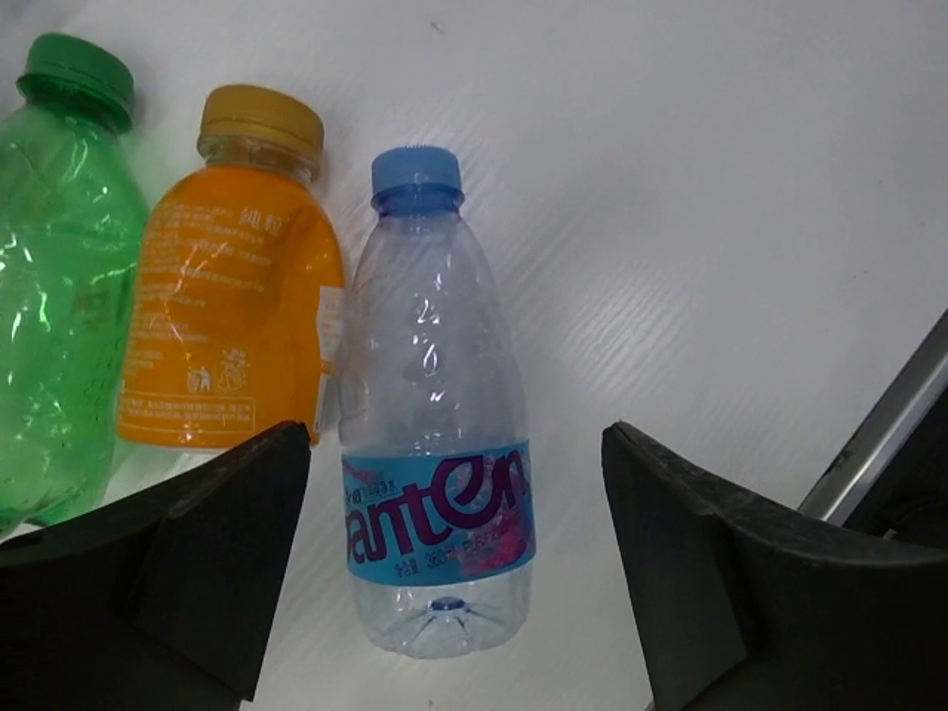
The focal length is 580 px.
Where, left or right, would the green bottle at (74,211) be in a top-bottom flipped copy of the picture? left
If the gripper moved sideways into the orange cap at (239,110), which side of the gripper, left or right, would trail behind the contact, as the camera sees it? right
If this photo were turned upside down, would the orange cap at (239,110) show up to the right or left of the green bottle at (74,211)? left
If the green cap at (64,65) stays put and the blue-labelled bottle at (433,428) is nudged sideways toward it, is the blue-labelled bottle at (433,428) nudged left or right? left
